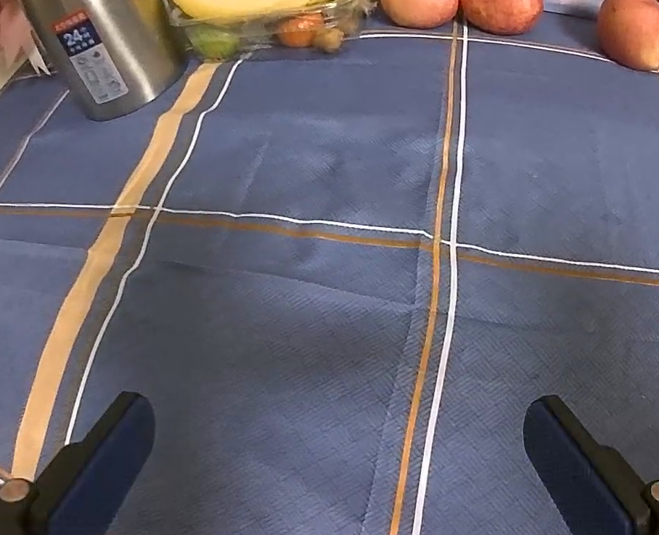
The depth at the spot at pixel (485, 112) is 30 centimeters.
Measured point to point, the spot at pixel (226, 173) and the spot at pixel (483, 71) are 22 centimeters apart.
Seen from the camera, the spot at pixel (10, 173) lies at a depth of 37 centimeters.
In camera coordinates, the spot at pixel (226, 173) has a depth of 31 centimeters.
Along the camera's viewing axis, the spot at pixel (529, 239) is 24 centimeters out.
Looking through the camera, the spot at pixel (483, 71) is about 32 centimeters away.
